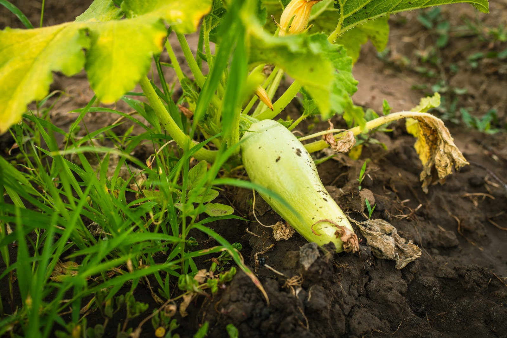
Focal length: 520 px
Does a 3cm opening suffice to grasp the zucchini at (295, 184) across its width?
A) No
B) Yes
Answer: A
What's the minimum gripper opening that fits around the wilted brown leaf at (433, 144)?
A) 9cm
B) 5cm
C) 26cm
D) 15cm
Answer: B
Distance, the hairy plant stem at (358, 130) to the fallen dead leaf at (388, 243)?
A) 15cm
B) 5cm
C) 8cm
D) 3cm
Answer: A
